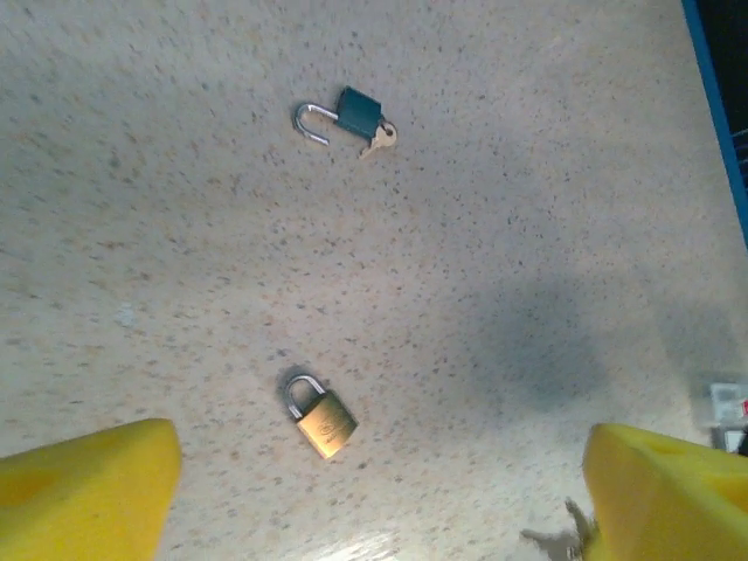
1. How far sideways must you move the gripper to be aligned with the small brass padlock at (x=318, y=416)?
About 1.2 inches left.
2. How far sideways must you move the gripper to be aligned with the dark teal padlock at (x=353, y=113)?
About 0.7 inches left.
3. If I want the jaws centered on the dark teal padlock at (x=353, y=113) vertically in the wrist view, how far up or down do I go?
Nudge it 1.5 inches up.
4. i need the depth for the dark teal padlock at (x=353, y=113)
The camera is 10.5 inches from the dark teal padlock at (x=353, y=113).
5. What forward advance puts the fingertips level with the small brass padlock at (x=318, y=416)?
3.9 inches from the fingertips.
